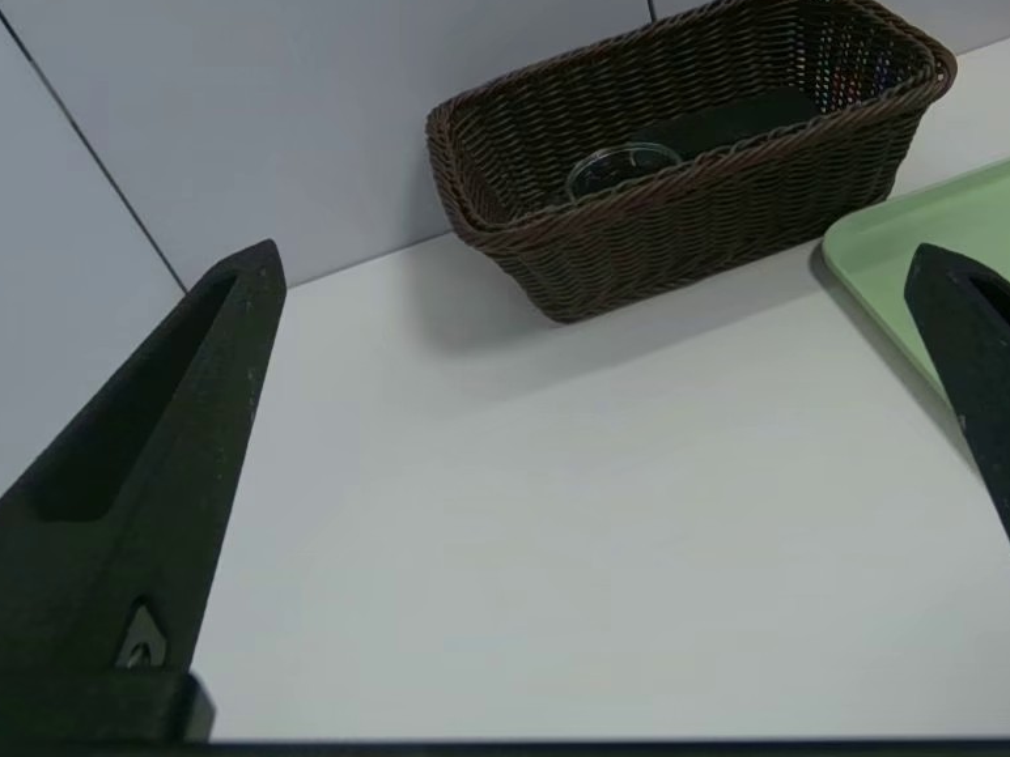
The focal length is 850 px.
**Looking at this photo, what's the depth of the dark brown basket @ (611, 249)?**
19.1 inches, roughly.

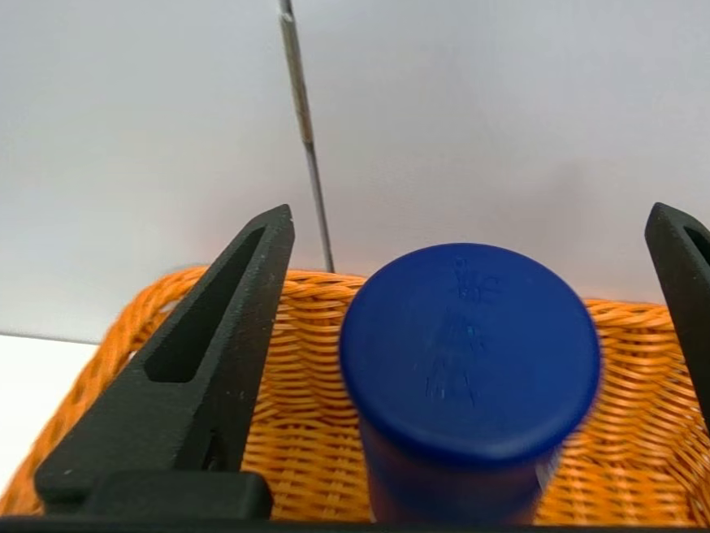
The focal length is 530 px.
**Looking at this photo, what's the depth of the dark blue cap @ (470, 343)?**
3.8 inches, roughly.

